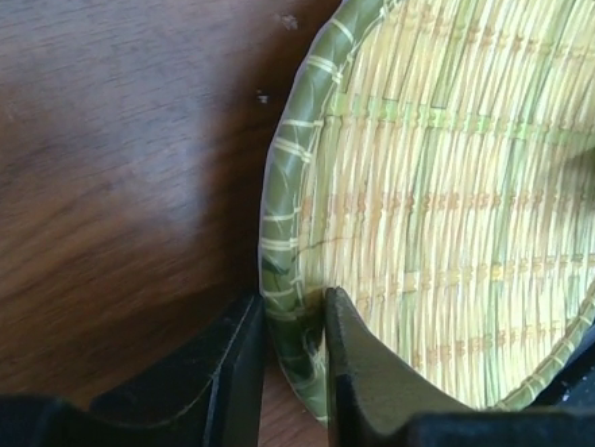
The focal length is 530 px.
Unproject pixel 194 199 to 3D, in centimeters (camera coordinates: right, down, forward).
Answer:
(-2.7, -0.6, 14.0)

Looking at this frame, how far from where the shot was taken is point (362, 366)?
90mm

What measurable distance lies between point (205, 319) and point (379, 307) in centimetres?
5.4

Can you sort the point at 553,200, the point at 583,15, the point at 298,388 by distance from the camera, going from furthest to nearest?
the point at 553,200, the point at 583,15, the point at 298,388

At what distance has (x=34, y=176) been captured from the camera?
119 mm

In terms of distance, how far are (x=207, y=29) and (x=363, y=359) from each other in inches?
3.48

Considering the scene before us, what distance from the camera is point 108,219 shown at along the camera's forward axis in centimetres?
13.0

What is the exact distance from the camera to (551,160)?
19.3 centimetres

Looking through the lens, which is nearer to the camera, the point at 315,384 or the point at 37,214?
the point at 37,214

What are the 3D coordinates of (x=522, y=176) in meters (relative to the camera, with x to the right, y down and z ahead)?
(0.083, -0.017, 0.189)

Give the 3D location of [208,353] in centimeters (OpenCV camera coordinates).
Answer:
(-1.6, 2.3, 9.7)

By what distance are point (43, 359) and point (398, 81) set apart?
11.8 cm

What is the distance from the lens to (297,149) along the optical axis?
127mm

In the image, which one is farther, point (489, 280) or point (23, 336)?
point (489, 280)

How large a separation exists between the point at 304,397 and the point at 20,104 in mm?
102

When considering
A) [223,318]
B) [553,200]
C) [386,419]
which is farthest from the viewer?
[553,200]

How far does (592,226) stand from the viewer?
209mm

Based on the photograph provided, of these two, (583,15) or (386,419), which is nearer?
(386,419)

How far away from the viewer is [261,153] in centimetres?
14.6

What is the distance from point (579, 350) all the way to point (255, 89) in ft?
0.771

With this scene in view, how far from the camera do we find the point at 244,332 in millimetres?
117

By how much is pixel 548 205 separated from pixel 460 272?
0.049 metres

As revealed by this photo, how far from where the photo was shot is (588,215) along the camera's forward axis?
0.680 feet
